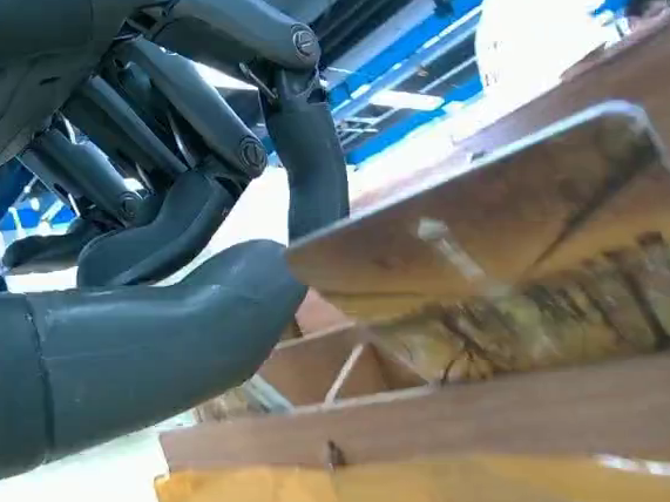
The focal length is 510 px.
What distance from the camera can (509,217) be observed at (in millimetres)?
67

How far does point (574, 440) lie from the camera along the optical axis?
87 mm

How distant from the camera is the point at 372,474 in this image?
11.8 cm

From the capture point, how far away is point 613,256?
6.8cm

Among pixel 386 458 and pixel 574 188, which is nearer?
pixel 574 188

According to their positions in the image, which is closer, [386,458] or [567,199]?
[567,199]

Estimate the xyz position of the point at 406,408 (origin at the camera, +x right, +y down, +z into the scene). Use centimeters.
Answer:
(1.5, 3.4, 11.0)

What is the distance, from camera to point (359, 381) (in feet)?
0.46

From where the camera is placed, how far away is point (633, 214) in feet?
0.20

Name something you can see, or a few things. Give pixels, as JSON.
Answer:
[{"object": "glossy brown card", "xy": [530, 260]}]

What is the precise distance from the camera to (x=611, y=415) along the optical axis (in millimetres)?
83

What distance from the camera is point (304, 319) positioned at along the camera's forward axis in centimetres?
25.0

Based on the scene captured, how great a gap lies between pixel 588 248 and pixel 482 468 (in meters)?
0.05

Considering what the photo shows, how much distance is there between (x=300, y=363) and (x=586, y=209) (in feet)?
0.39

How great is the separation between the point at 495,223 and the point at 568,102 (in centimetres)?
16.4

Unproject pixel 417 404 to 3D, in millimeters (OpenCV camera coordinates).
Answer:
(17, 32, 108)

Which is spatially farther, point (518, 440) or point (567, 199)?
point (518, 440)
